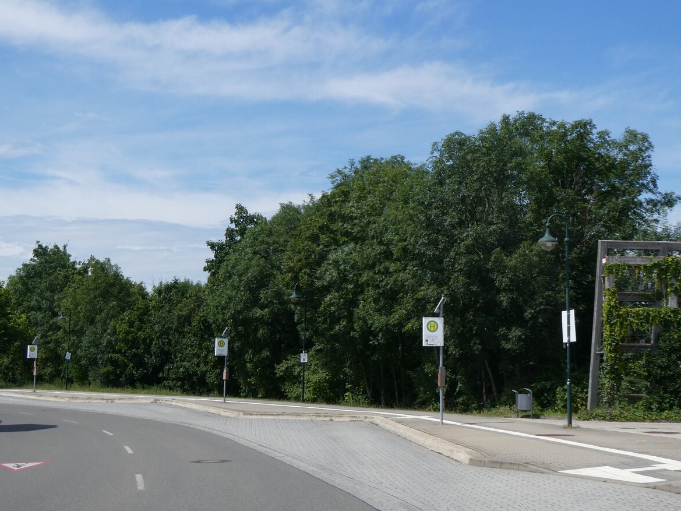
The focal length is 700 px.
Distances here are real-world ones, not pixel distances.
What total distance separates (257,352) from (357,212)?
14.6m

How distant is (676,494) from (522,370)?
2523cm

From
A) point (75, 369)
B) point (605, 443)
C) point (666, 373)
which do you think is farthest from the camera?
point (75, 369)

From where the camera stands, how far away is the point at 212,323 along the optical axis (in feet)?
189

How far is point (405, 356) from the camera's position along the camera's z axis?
44696 mm

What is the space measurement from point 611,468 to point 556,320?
907 inches

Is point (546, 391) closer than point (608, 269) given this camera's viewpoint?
No

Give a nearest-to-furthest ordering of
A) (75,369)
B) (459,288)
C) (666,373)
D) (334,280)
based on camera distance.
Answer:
(666,373) → (459,288) → (334,280) → (75,369)

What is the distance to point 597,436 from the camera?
1776 cm

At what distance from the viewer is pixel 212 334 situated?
2420 inches

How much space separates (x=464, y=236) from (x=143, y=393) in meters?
33.2

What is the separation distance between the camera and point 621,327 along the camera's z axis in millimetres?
25005

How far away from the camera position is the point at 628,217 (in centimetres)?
3603

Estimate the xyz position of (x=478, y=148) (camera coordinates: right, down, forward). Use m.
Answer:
(6.68, -5.15, 33.86)

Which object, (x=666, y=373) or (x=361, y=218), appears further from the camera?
(x=361, y=218)

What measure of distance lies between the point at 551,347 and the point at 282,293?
911 inches

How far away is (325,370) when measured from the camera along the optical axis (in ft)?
159

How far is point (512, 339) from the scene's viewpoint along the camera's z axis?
106 feet

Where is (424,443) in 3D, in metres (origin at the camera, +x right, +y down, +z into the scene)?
(2.05, 4.58, 17.10)

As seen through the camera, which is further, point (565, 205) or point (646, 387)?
point (565, 205)

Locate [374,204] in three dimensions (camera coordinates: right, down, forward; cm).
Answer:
(217, -325, 4494)

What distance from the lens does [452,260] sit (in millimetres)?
33136

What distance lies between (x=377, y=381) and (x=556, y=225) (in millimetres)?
18235
